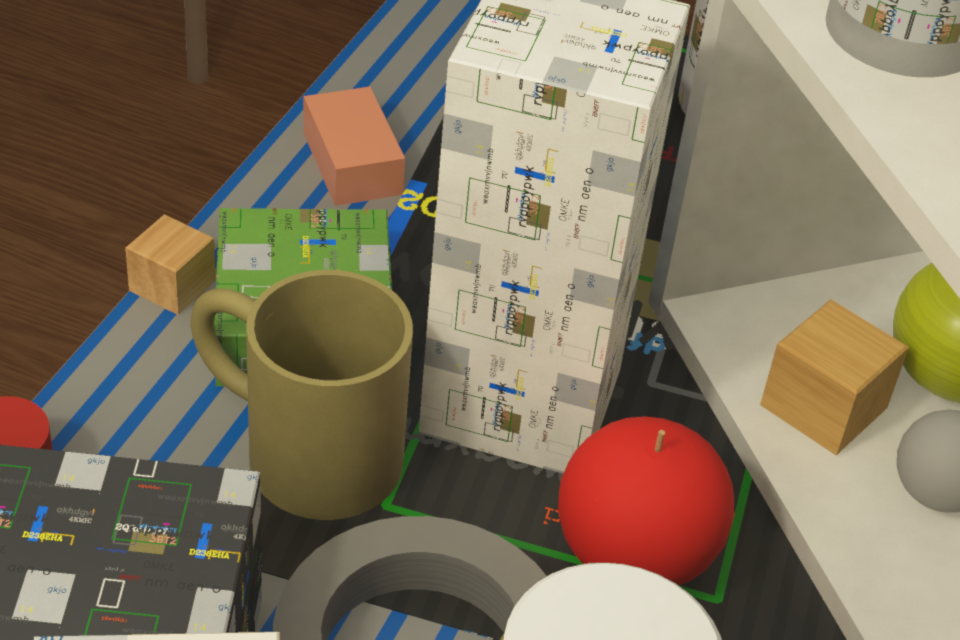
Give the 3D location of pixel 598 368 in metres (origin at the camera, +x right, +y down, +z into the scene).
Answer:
(0.048, 0.019, 0.698)

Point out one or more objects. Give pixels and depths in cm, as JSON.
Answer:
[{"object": "box", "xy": [543, 218], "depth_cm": 65.4}]

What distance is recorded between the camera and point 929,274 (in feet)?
2.49

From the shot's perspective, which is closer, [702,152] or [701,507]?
[701,507]

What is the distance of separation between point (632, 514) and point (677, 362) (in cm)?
15.2

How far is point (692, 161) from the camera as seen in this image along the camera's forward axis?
754mm

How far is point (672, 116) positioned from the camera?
93.5 centimetres

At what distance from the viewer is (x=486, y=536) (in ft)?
2.26

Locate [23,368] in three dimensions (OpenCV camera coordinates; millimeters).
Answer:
(-515, 55, 1962)

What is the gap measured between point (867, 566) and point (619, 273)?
165 mm

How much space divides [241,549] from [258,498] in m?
0.03

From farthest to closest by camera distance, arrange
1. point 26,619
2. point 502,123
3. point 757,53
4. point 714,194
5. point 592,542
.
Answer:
point 714,194, point 757,53, point 592,542, point 502,123, point 26,619

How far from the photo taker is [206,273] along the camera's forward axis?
0.81 m

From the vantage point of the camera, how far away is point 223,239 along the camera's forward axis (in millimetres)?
789

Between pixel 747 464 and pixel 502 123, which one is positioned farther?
pixel 747 464

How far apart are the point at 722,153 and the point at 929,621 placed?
0.22 metres

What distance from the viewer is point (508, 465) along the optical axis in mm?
748

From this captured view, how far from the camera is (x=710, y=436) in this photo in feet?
2.52
